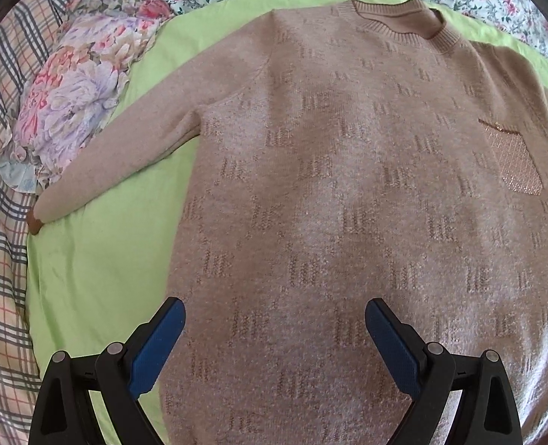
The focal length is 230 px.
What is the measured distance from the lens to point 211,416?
0.122m

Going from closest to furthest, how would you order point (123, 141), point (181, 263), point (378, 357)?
point (378, 357), point (181, 263), point (123, 141)

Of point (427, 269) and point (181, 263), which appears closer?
point (427, 269)

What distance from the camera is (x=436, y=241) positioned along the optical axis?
0.136 metres

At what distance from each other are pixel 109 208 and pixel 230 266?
0.170 m

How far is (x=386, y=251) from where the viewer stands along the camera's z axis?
5.51 inches

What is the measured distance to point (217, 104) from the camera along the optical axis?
0.700 ft

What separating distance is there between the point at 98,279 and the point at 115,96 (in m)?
0.327

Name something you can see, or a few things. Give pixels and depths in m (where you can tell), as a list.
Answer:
- flowered pillow [72, 105]
- brown knit sweater [354, 192]: 0.157 m
- green sheet [102, 267]: 0.189 m

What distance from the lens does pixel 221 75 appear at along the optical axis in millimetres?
236

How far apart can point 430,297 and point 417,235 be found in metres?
0.044

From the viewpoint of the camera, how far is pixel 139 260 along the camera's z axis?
0.181 meters

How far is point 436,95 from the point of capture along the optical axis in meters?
0.178

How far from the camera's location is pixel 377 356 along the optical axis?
11.8 cm

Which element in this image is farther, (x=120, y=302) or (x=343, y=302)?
(x=120, y=302)

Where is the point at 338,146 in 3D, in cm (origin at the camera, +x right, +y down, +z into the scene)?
(5.0, -6.0, 16.9)

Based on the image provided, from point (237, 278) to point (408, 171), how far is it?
0.152 m

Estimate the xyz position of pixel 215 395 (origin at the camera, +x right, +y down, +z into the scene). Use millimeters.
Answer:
(-43, 125, 129)
